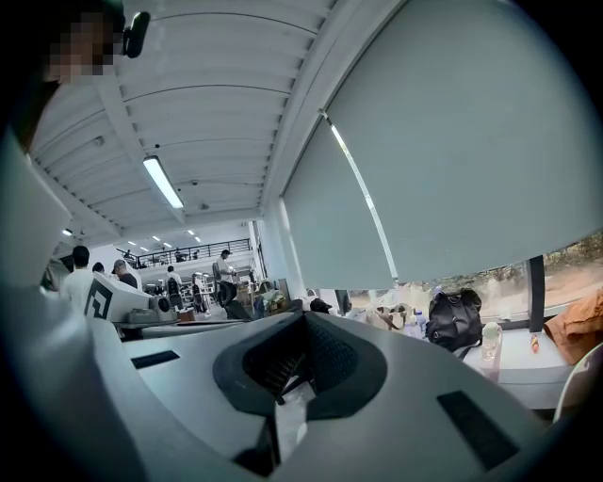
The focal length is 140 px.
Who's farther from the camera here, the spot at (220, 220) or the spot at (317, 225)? spot at (220, 220)
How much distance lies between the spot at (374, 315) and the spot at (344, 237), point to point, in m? 0.73
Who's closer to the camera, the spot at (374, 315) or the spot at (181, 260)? spot at (374, 315)
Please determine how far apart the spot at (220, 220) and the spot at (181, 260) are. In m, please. 2.41
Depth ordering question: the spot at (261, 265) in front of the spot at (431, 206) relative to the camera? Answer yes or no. no
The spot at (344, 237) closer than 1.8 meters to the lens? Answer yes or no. yes
